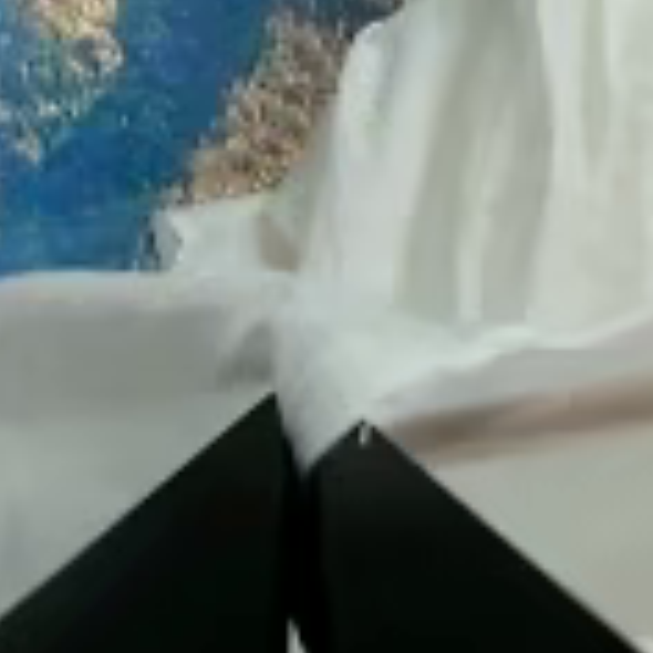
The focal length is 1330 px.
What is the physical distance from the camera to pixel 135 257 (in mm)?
433

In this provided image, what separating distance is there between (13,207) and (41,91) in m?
0.039

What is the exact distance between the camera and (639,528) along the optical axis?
1.147 ft

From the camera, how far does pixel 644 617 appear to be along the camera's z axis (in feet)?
1.145

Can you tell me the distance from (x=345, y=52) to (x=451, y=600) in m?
0.379

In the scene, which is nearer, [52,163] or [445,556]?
[445,556]

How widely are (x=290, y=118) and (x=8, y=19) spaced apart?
10.6cm

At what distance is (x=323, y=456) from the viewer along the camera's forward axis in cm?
14.7

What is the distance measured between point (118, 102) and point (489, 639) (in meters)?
0.344

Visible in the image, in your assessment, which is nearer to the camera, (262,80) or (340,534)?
(340,534)

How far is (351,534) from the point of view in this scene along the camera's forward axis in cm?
13.5

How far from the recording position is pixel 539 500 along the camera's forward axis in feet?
1.146

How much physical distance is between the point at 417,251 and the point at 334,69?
10.9cm

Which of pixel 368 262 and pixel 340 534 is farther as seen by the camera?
pixel 368 262

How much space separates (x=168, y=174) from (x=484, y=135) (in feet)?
0.348

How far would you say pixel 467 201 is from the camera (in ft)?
1.318

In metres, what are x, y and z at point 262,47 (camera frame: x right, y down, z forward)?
(-0.022, -0.098, 0.461)

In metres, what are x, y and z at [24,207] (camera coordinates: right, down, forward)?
(-0.095, -0.038, 0.415)

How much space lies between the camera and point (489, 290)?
38.9 cm

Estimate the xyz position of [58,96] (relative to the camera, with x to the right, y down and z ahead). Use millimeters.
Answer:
(-86, -74, 422)

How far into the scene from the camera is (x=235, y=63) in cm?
45.6
